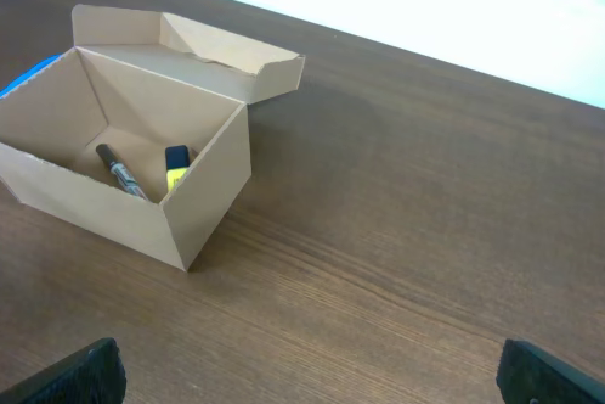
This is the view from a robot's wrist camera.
[request] What forward advance puts the fingertips level with the yellow highlighter? Use a full sentence.
[reply] The yellow highlighter lies ahead of the gripper tips, along the gripper axis, by 34.5 centimetres.
[request] Relative to my gripper, is the yellow highlighter on the left or the right? Use a full sentence.
[reply] To reach the yellow highlighter, the hand has to go left.
